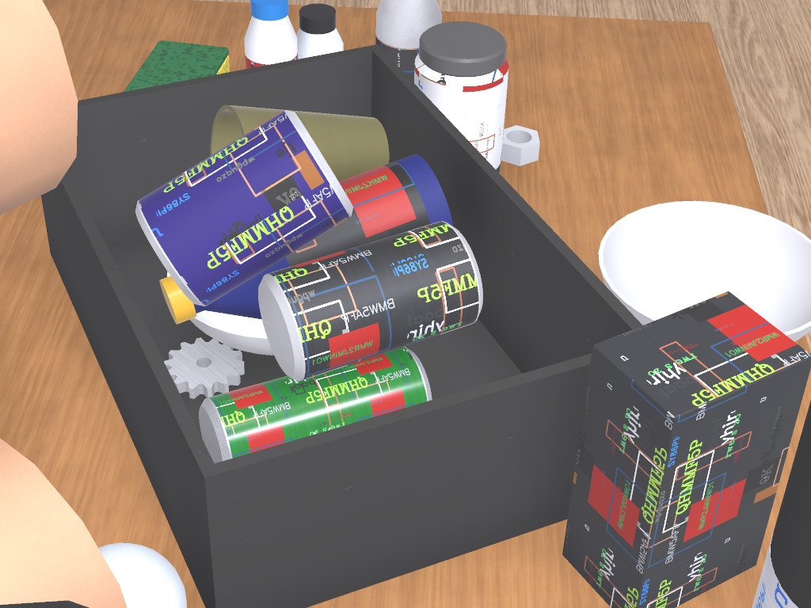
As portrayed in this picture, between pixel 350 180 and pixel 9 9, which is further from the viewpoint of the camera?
pixel 350 180

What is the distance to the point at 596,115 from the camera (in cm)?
117.8

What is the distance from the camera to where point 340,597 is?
2.463ft

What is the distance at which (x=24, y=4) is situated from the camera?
0.381 m

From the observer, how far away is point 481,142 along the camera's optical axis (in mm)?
1047

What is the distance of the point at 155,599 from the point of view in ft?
2.215

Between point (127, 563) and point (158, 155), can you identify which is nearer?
point (127, 563)

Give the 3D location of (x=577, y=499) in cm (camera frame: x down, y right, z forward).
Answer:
(10.7, 9.4, 74.4)

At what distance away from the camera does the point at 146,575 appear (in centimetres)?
67.9

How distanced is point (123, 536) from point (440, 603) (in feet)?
0.613

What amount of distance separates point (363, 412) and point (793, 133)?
6.665 feet

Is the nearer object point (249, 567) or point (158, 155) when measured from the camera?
point (249, 567)

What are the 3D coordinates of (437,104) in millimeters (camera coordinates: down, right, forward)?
(-151, 24, 1027)

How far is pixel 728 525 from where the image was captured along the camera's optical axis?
73.1 centimetres

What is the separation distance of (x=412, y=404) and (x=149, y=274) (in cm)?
25.7

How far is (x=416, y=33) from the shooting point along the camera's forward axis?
1049mm

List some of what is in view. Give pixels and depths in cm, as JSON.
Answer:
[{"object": "gear", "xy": [205, 367], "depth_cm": 88.3}]

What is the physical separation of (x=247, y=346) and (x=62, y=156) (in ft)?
1.520
